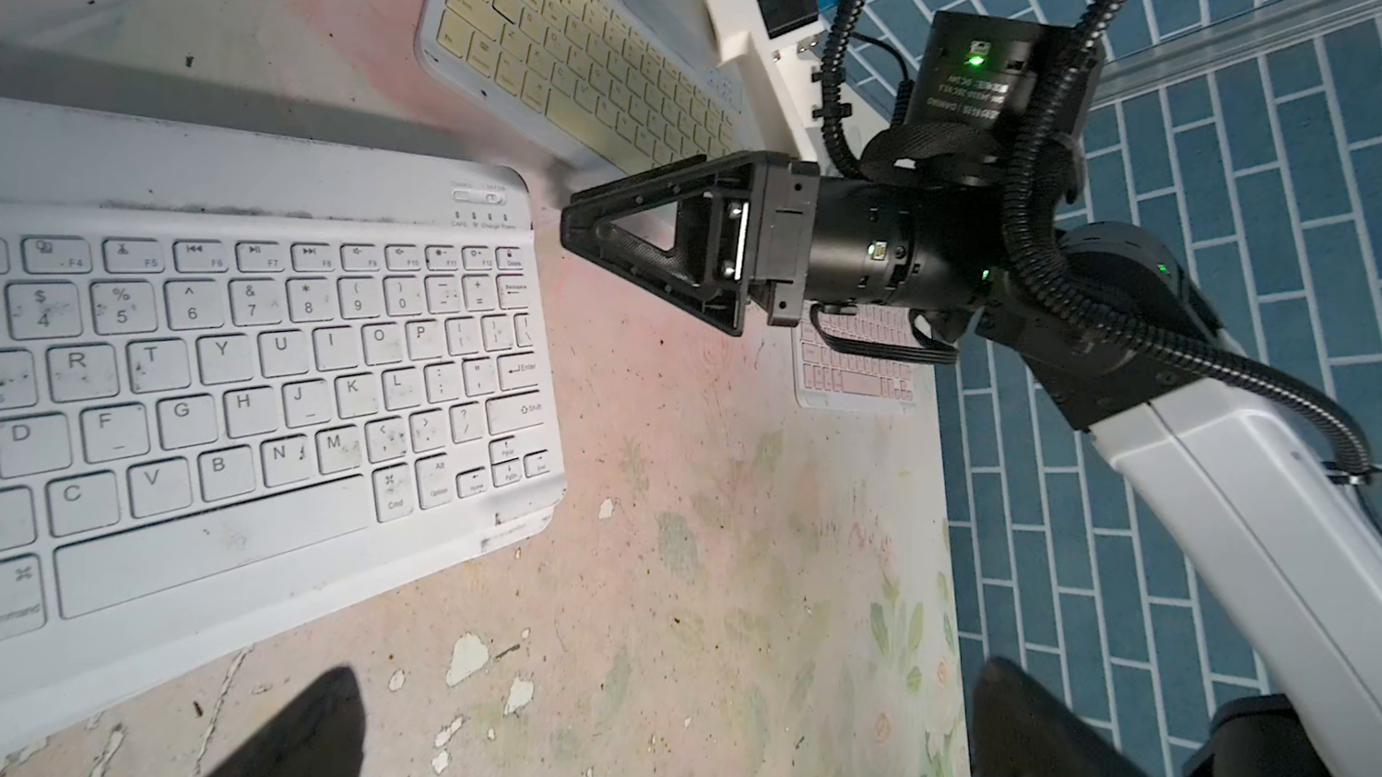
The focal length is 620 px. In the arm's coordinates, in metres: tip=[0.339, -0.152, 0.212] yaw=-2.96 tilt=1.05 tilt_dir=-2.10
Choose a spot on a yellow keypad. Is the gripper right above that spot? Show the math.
Yellow keypad: pixel (570, 34)
Where the gripper would land: (301, 573)
Gap right in the picture ≈ 0.119 m
Gap up in the picture ≈ 0.265 m
Picture right, in the arm's axes = (cos(yaw), sin(yaw)) = (cos(-2.96), sin(-2.96)) = (-0.984, -0.181)
Picture up, in the arm's axes = (-sin(yaw), cos(yaw)) = (0.181, -0.984)
Move = gap right * picture right + gap up * picture up = 0.119 * (-0.984, -0.181) + 0.265 * (0.181, -0.984) = (-0.069, -0.282) m
Target = tip + move = (0.339, -0.152) + (-0.069, -0.282) = (0.270, -0.434) m
Distance to move = sqrt((-0.069)^2 + (-0.282)^2) = 0.290 m
Lined up (within 0.02 m)? 0.290 >= 0.02, so no
